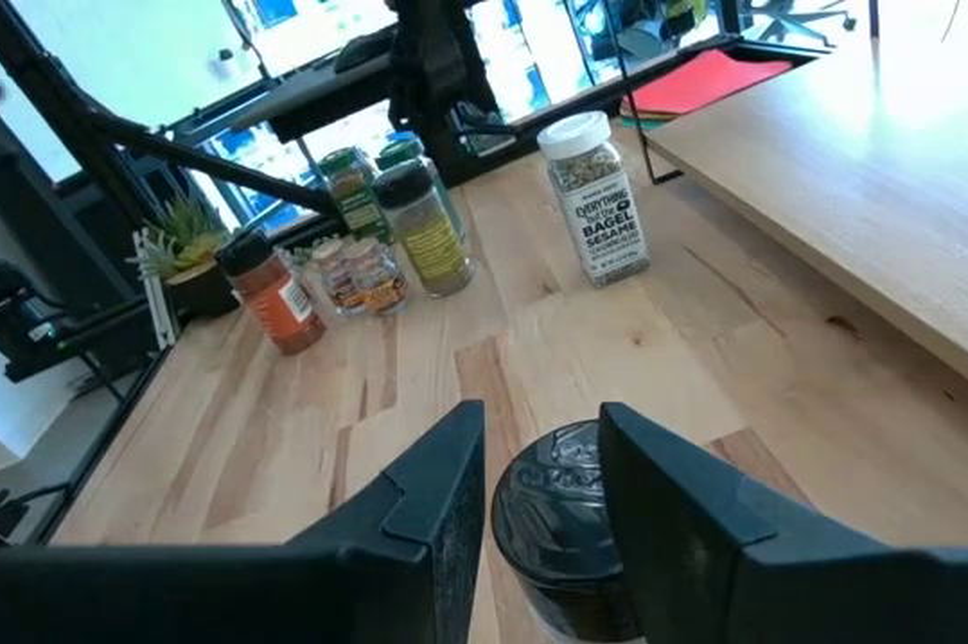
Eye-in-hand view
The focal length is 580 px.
Horizontal direction for moving the white-lidded jar at x=584, y=162 to the dark-lidded jar at x=410, y=198? (left/right)
left
which vertical way in the frame should the gripper move to line up with the white-lidded jar at x=584, y=162?
up
